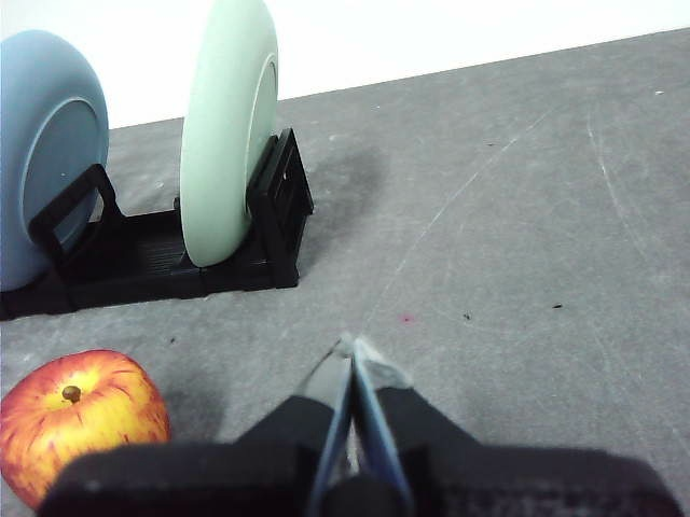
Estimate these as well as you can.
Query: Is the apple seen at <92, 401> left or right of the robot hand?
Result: For the apple seen at <92, 401>, it's left.
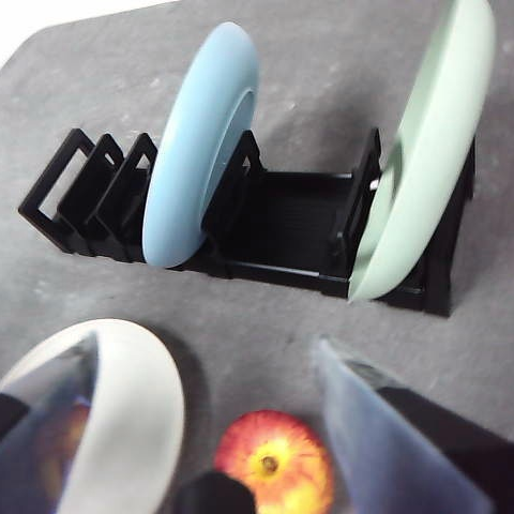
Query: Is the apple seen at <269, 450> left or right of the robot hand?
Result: For the apple seen at <269, 450>, it's right.
